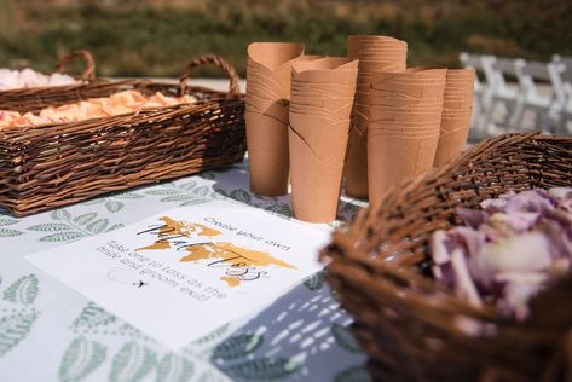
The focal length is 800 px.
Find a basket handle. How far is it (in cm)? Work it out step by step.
Position in the image: (217, 63)
Edge pixels: (184, 69), (237, 76)
Size in the image = √((237 - 184)² + (76 - 69)²) = 53 px
Real size ≈ 7.1 cm
Distance from the camera = focal length × real size / size in the image = 800 × 7.1 / 53 = 107.2 cm
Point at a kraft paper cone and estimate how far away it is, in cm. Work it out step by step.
Position in the image: (319, 134)
Edge pixels: (312, 221), (325, 58)
Size in the image = √((325 - 312)² + (221 - 58)²) = 164 px
Real size ≈ 17.1 cm
Distance from the camera = focal length × real size / size in the image = 800 × 17.1 / 164 = 83.4 cm
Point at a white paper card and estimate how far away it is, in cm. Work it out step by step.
Position in the image: (189, 267)
Edge pixels: (32, 262), (317, 253)
Size in the image = √((317 - 32)² + (262 - 253)²) = 285 px
Real size ≈ 27.5 cm
Distance from the camera = focal length × real size / size in the image = 800 × 27.5 / 285 = 77.2 cm
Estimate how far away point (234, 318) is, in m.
0.691
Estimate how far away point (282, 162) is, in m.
0.929
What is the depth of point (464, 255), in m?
0.636
